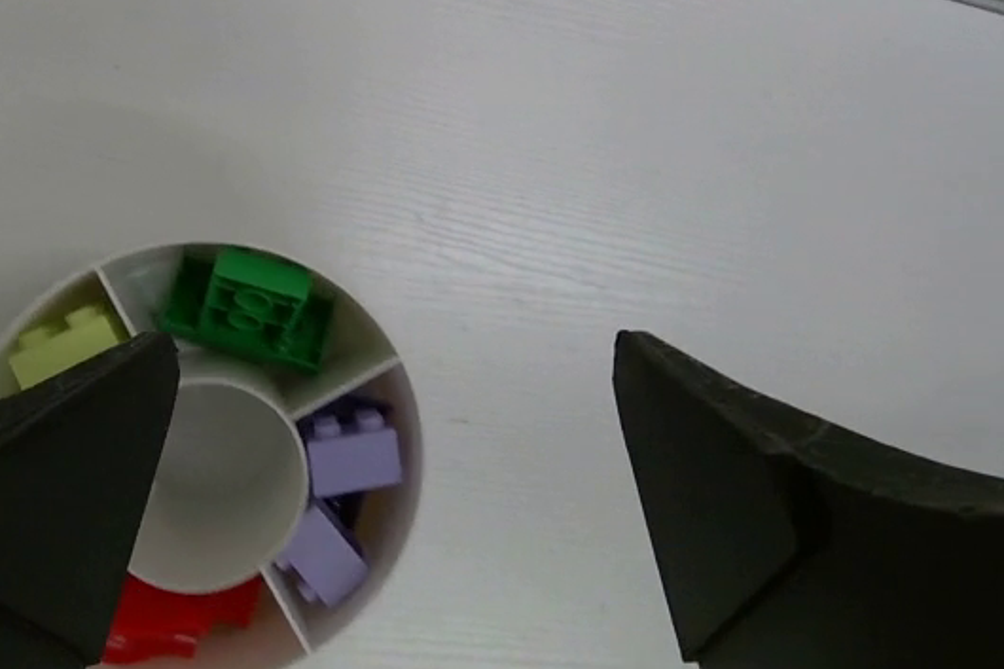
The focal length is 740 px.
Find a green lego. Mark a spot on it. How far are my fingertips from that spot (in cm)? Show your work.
Where the fingertips would meet: at (389, 347), depth ≈ 14.9 cm
Green lego: at (247, 304), depth ≈ 25.6 cm
Ahead = object depth − fingertip depth = 25.6 − 14.9 = 10.7 cm
Right of the fingertips ≈ -5.3 cm
Down from the fingertips ≈ -0.3 cm
Straight-line distance = √(ahead² + right² + down²) = √(10.7² + (-5.3)² + (-0.3)²) = 11.9 cm
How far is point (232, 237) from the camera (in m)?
0.333
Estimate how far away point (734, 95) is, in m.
0.397
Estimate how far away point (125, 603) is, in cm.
24.9
